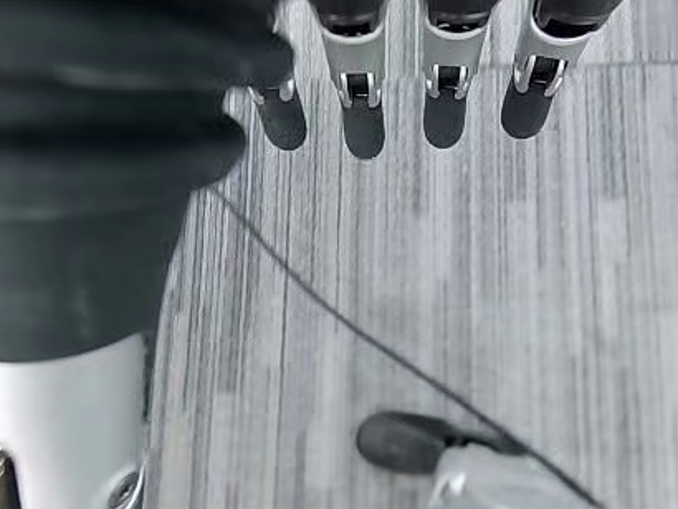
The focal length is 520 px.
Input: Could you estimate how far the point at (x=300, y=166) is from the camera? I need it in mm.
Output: 636 mm.
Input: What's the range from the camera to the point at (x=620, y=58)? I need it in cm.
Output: 60.5 cm.
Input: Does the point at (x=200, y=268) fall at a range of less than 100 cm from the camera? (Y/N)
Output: Y.
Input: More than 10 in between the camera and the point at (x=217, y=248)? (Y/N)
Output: Y.
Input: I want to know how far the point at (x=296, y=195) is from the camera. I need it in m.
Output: 0.631 m.
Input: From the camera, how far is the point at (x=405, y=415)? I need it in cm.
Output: 57.9 cm.
